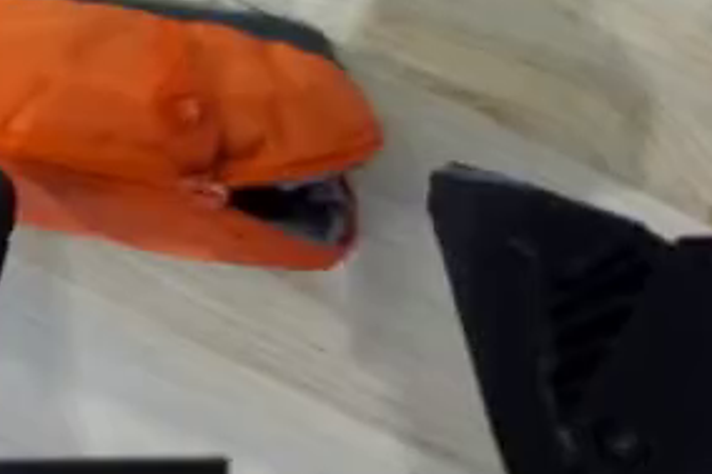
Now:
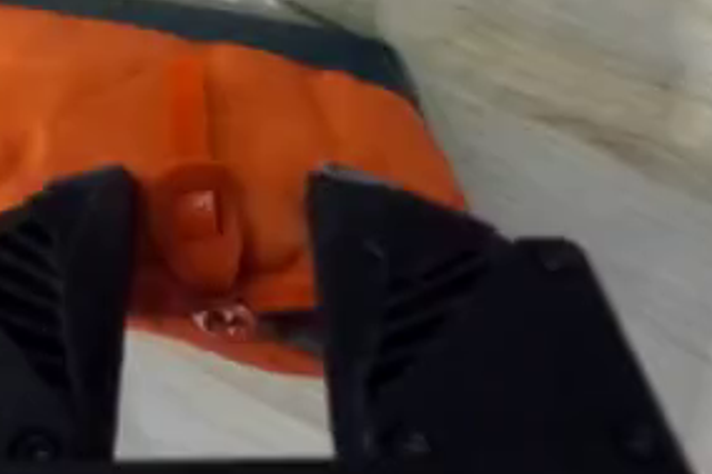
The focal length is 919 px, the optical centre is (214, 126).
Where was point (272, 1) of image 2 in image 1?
[229, 1]
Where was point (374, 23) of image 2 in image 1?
[306, 16]
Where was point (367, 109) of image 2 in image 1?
[307, 65]
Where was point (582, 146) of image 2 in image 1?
[471, 113]
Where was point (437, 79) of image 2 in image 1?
[359, 62]
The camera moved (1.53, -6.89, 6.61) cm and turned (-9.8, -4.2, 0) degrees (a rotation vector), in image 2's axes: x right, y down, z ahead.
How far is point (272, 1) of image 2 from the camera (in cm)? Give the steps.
In image 1: (229, 1)
Lens distortion: small
Without the rotation = (229, 1) rotated by (9.8, 4.2, 0) degrees = (299, -165)
Disparity in y = -165 - 1 = -166 px
Pixels from centre = -165 - 126 = -291 px
Depth = (focal length * move down - pixels from centre * move ahead) / disparity = (919 * (-6.89) - (-291) * 6.61) / (-166) = (-6331.91 - (-1923.51)) / (-166) = -4408.4 / (-166) = 26.6 cm
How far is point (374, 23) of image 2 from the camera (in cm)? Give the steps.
In image 1: (306, 16)
Lens distortion: small
Without the rotation = (306, 16) rotated by (9.8, 4.2, 0) degrees = (379, -151)
Disparity in y = -151 - 23 = -174 px
Pixels from centre = -151 - 126 = -277 px
Depth = (focal length * move down - pixels from centre * move ahead) / disparity = (919 * (-6.89) - (-277) * 6.61) / (-174) = (-6331.91 - (-1830.97)) / (-174) = -4500.94 / (-174) = 25.9 cm
